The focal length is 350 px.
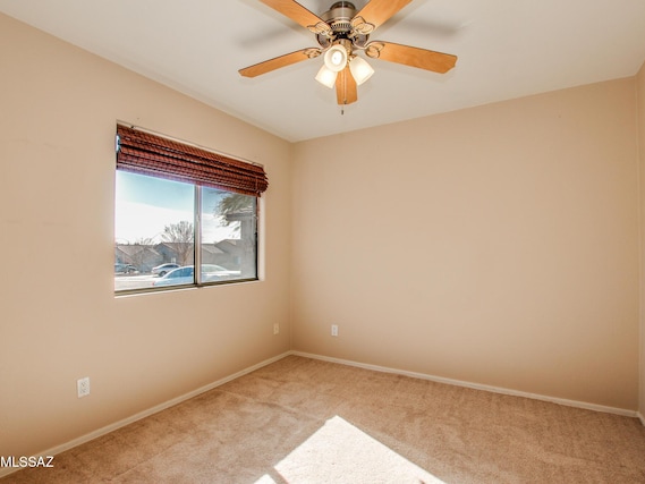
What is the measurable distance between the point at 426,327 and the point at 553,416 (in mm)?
1124

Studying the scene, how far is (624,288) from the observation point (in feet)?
8.45

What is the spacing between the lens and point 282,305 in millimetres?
3974

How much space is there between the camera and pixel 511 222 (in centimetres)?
295

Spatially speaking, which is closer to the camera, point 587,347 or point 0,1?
point 0,1

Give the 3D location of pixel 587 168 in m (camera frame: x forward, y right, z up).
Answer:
(2.69, 2.04, 0.57)

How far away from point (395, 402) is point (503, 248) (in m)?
1.57

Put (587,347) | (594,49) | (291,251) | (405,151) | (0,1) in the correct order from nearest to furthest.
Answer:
(0,1) → (594,49) → (587,347) → (405,151) → (291,251)

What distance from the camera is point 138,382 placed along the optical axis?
8.13ft

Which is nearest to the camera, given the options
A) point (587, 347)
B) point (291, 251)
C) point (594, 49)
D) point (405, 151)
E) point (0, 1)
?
point (0, 1)

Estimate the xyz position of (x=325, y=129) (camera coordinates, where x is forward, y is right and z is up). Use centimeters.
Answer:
(372, 3, 121)

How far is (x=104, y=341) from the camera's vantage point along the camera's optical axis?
228cm

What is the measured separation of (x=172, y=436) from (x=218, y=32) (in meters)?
2.56

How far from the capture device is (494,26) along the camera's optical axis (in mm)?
2021

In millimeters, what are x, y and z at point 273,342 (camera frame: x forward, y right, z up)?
(3816, -542, -1115)

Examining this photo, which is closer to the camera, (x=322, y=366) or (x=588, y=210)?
(x=588, y=210)

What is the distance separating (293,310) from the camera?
161 inches

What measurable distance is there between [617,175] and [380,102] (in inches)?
74.1

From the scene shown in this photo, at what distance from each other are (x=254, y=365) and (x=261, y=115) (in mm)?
2498

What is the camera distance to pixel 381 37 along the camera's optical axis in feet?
7.02

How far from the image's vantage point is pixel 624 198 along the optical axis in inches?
102

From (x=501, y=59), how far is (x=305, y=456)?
9.37 feet
